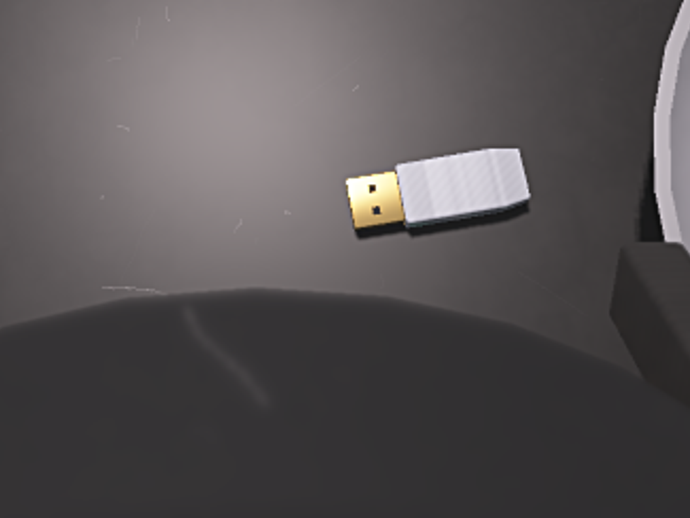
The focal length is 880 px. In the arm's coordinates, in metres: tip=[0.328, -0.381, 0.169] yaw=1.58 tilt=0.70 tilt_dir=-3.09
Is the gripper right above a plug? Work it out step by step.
Plug: at (438, 190)
Going straight down, the gripper lands at: (307, 321)
Gap right in the picture ≈ 0.030 m
Gap up in the picture ≈ 0.029 m
Picture right, in the arm's axes = (cos(yaw), sin(yaw)) = (cos(1.58), sin(1.58)) = (-0.009, 1.000)
Picture up, in the arm's axes = (-sin(yaw), cos(yaw)) = (-1.000, -0.009)
Move = gap right × picture right + gap up × picture up = 0.030 × (-0.009, 1.000) + 0.029 × (-1.000, -0.009) = (-0.029, 0.030) m
New position = tip + move = (0.328, -0.381) + (-0.029, 0.030) = (0.299, -0.351) m
Length of the move = √((-0.029)² + 0.030²) = 0.042 m
Lined up (within 0.02 m)? 0.042 ≥ 0.02, so no
